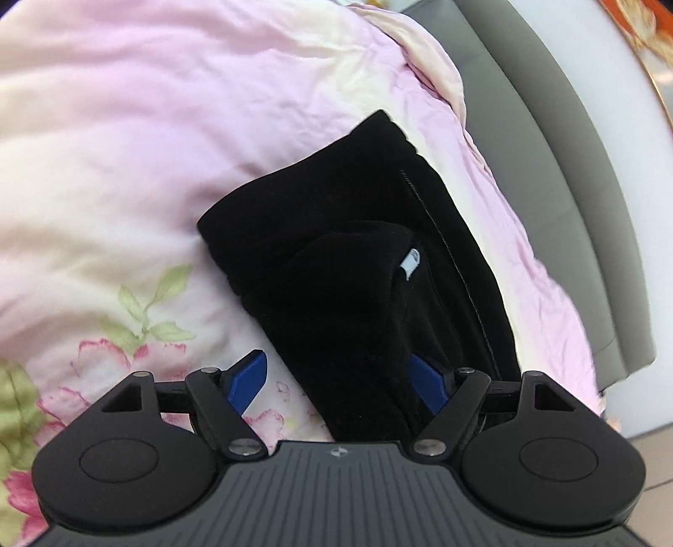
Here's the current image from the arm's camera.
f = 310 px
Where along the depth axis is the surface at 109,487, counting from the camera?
39 mm
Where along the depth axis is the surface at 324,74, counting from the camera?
366 mm
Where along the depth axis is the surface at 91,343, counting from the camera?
115 mm
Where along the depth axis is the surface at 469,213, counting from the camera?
571 mm
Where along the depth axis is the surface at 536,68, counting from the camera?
755 mm
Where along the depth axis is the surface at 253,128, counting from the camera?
248 mm
